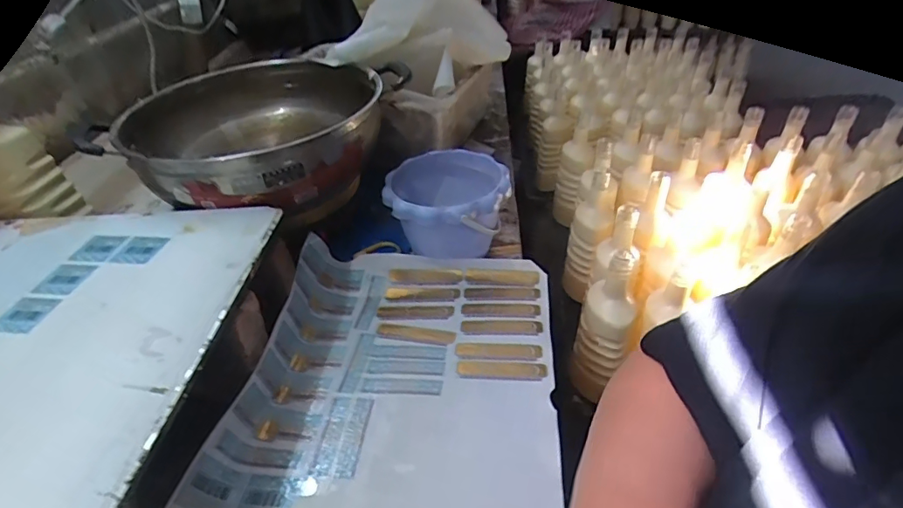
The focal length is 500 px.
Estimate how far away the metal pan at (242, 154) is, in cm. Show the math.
Endpoints: (74, 141), (368, 154)
Actual size ≈ 38.0 cm
Size in the image = √((368 − 74)² + (154 − 141)²) = 294 px
Depth = focal length × actual size / size in the image = 500 × 38.0 / 294 = 64.6 cm
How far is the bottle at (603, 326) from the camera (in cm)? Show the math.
Endpoints: (628, 250), (583, 397)
Actual size ≈ 21.8 cm
Size in the image = √((628 − 583)² + (397 − 250)²) = 154 px
Depth = focal length × actual size / size in the image = 500 × 21.8 / 154 = 70.8 cm
